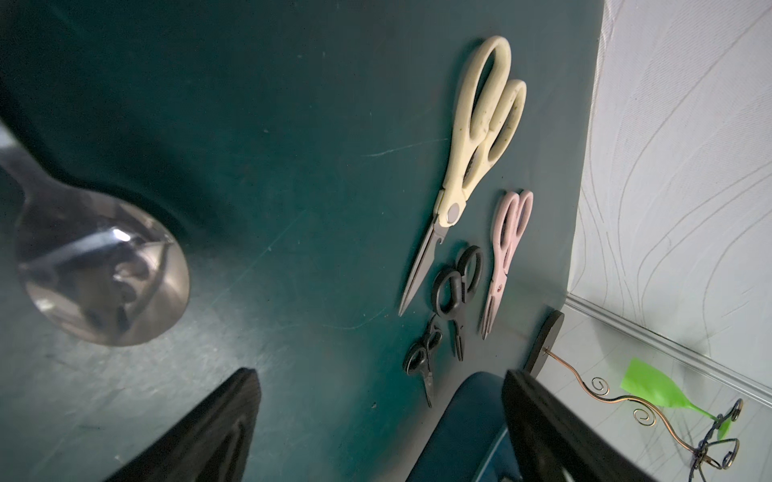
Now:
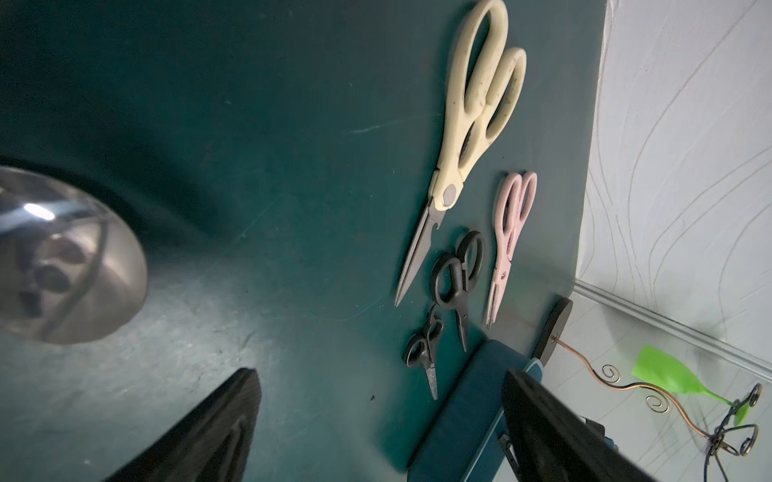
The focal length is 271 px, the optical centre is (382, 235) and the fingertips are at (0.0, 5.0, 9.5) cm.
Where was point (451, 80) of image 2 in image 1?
[458, 109]
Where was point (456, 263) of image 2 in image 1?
[456, 276]
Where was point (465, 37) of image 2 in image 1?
[472, 72]
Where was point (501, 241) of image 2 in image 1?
[498, 256]
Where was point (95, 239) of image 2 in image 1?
[158, 258]
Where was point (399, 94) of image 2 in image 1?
[412, 122]
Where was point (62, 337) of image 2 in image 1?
[123, 342]
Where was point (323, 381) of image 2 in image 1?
[330, 387]
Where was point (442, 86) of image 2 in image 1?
[450, 114]
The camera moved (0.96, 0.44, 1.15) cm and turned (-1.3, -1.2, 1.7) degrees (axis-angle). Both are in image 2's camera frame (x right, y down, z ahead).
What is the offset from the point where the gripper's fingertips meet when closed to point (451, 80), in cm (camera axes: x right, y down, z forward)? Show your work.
In image 1: (458, 109)
Lens distortion: small
With the camera's turn undone = (458, 109) rotated by (1.3, 1.2, -1.7) degrees = (461, 98)
Shift in y = 98 − 80 = 18 px
Pixels from centre = 98 − 235 = -137 px
Depth = (focal length × move down − pixels from centre × move ahead) / shift = (271 × 0.44 − (-137) × 1.15) / 18 = (119.24 − (-157.55)) / 18 = 276.79 / 18 = 15.4 cm
Right of the camera ≈ 3.9 cm
Down from the camera ≈ -8.3 cm
Offset = (right, down, depth) − fingertips = (3.9, -8.3, 15.4) − (0.0, 5.0, 9.5) = (3.9, -13.3, 5.9) cm
Between the fingers? no
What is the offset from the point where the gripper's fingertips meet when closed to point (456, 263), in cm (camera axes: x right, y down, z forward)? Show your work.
In image 1: (456, 276)
Lens distortion: small
With the camera's turn undone = (456, 276) rotated by (1.3, 1.2, -1.7) degrees = (463, 268)
Shift in x = 463 − 456 = 7 px, too small to triangulate
Depth by eye ≈ 23.6 cm
Right of the camera = (x − centre x) × depth / focal length = (456 − 382) × 23.6 / 271 = 6.4 cm
Down from the camera = (y − centre y) × depth / focal length = (263 − 235) × 23.6 / 271 = 2.4 cm
Offset = (right, down, depth) − fingertips = (6.4, 2.4, 23.6) − (0.0, 5.0, 9.5) = (6.4, -2.6, 14.1) cm
Between the fingers? no
